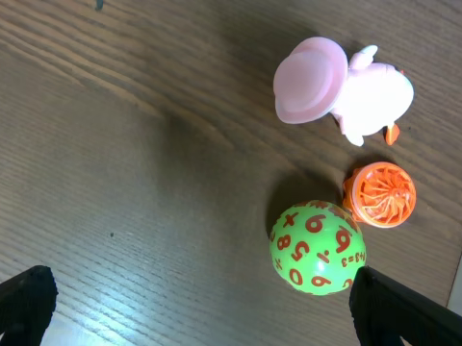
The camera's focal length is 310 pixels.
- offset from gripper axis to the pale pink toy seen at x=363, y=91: 126 mm right, 24 mm up.
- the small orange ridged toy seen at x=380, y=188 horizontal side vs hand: Right.
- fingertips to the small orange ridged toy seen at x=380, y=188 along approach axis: 143 mm.
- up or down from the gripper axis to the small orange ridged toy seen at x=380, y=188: Down.
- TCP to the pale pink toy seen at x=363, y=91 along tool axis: 168 mm.
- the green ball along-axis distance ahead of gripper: 86 mm.
